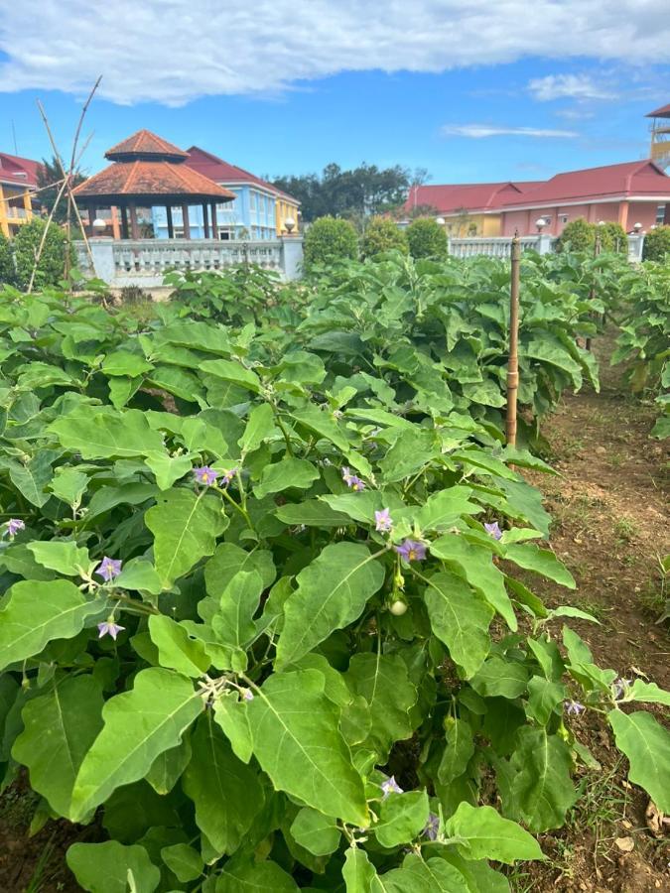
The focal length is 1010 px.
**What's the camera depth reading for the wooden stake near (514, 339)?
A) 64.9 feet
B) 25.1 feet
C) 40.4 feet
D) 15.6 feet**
D)

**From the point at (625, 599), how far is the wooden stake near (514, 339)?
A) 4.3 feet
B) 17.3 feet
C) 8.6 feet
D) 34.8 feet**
A)

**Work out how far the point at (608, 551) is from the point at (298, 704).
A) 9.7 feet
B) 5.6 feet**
B)

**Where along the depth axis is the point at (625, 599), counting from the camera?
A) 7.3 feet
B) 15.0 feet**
B)

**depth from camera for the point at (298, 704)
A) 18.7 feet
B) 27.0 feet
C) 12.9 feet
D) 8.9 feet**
C)

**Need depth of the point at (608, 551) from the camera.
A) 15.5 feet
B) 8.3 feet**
A)

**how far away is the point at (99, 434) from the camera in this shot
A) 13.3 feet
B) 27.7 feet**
A)

